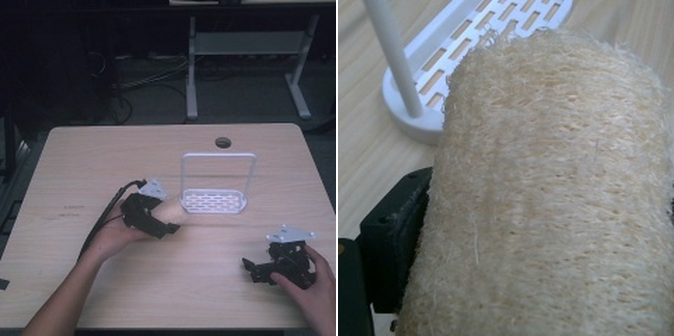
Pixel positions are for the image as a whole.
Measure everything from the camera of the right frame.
Relative to the point at <411, 81>, the point at <387, 83> is further back by 2.8cm.
In the depth comparison of the point at <431, 113> and the point at <417, 31>, the closer one is the point at <431, 113>.
The point at <387, 167> appears at a camera distance of 15.9cm.
